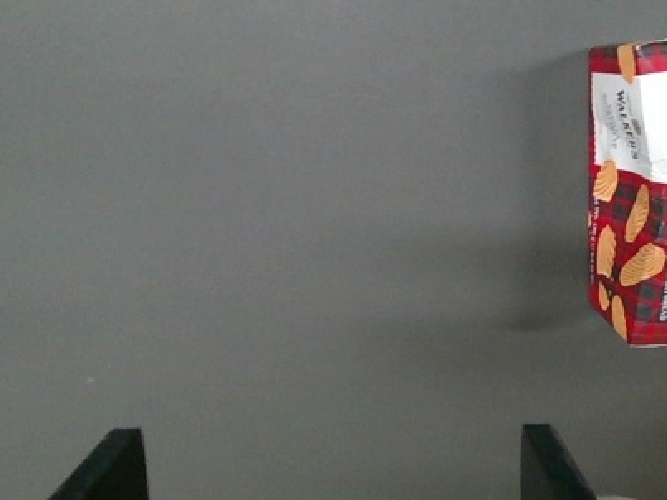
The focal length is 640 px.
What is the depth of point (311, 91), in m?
0.526
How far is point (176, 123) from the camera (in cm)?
53.7
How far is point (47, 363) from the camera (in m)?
0.594
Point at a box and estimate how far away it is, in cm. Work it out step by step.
Location: (641, 81)
Edges: (641, 345), (644, 42)
Size in the image = √((644 - 641)² + (345 - 42)²) = 303 px
Real size ≈ 21.1 cm
Depth = focal length · real size / size in the image = 640 · 21.1 / 303 = 44.6 cm
